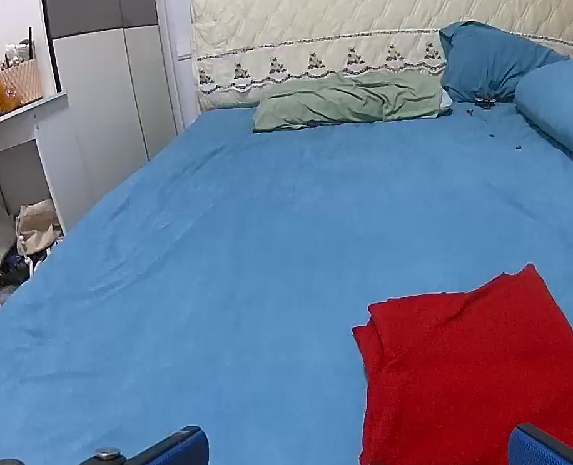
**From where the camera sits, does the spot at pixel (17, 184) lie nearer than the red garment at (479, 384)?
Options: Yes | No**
No

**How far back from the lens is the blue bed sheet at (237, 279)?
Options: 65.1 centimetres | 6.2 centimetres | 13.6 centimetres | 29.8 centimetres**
65.1 centimetres

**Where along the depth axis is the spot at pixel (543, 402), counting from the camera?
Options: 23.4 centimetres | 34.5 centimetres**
34.5 centimetres

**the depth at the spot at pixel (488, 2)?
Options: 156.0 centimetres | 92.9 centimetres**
156.0 centimetres

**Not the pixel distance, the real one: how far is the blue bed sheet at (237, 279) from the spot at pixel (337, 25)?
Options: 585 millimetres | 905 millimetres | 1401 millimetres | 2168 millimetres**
1401 millimetres

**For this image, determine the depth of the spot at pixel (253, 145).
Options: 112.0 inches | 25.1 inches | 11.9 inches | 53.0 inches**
53.0 inches

